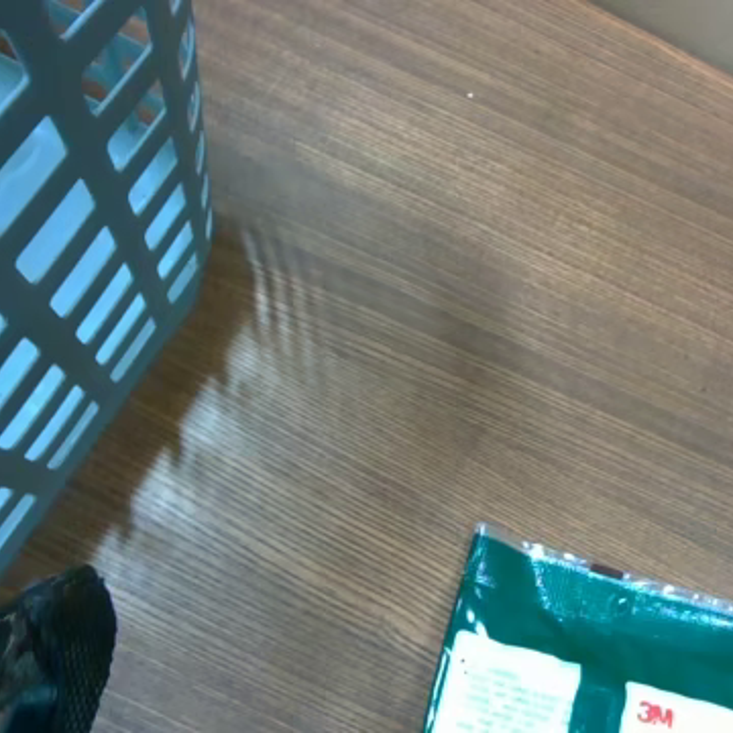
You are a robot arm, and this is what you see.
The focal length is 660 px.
Q1. Needed: the hand-frame displacement taking the fingertips to the grey plastic lattice basket at <11, 214>. Roughly is fine.
A1. To touch the grey plastic lattice basket at <11, 214>, the robot must shift its gripper 98 millimetres left, 39 millimetres up and 73 millimetres forward.

